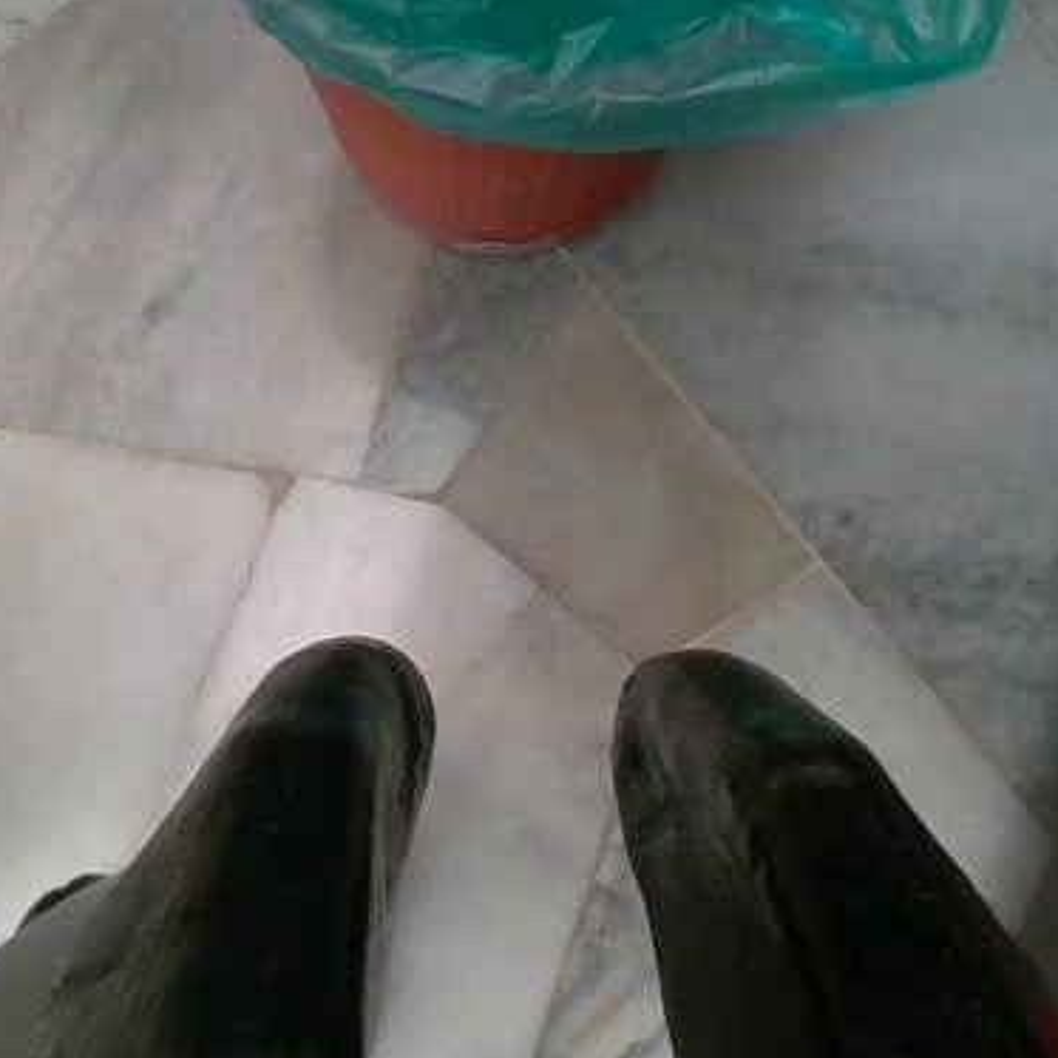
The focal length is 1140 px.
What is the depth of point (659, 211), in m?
0.640
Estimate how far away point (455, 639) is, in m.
0.638
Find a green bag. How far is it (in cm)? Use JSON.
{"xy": [605, 24], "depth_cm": 34.9}
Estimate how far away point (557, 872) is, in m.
0.633
